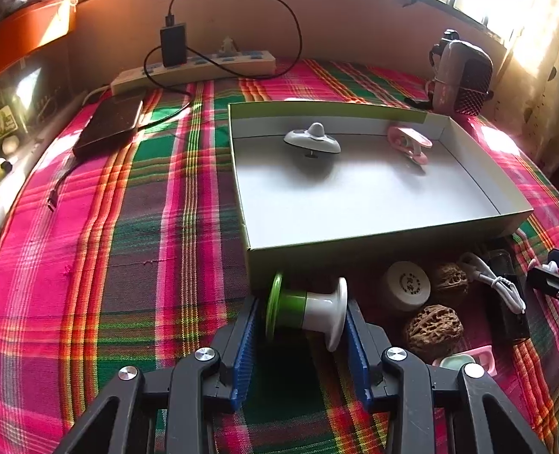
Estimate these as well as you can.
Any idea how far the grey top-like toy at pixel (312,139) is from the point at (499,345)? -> 20 cm
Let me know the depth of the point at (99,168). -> 19 cm
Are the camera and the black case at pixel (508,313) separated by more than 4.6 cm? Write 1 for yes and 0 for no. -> 1
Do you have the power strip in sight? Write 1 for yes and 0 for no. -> 1
